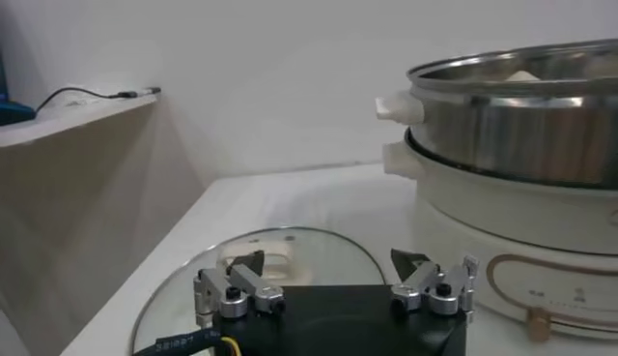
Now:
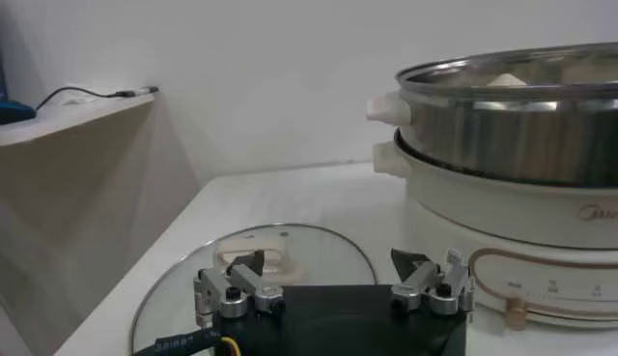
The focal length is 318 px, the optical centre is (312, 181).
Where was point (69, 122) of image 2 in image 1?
[69, 123]
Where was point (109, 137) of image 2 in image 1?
[111, 139]
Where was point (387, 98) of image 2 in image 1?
[399, 96]
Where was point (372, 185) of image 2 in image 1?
[378, 187]
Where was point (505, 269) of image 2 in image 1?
[525, 276]
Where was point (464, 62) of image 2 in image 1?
[479, 59]
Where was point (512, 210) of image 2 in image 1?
[533, 213]
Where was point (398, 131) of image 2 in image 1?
[408, 130]
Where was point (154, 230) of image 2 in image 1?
[157, 233]
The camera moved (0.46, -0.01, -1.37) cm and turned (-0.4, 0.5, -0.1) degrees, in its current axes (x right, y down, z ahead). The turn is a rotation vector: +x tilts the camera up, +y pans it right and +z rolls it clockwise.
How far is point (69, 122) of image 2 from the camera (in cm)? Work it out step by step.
Match in image 1: (69, 123)
Lens distortion: small
With the camera's turn undone = (69, 123) rotated by (0.4, -0.5, 0.1) degrees = (64, 120)
Shift in x = 64 - 69 = -5 px, too small to triangulate
Depth by eye ≈ 47.8 cm
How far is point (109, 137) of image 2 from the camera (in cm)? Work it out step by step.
Match in image 1: (111, 139)
Lens distortion: small
With the camera's turn undone = (111, 139) rotated by (0.4, -0.5, 0.1) degrees = (107, 136)
Shift in x = 107 - 109 = -2 px, too small to triangulate
Depth by eye ≈ 73.8 cm
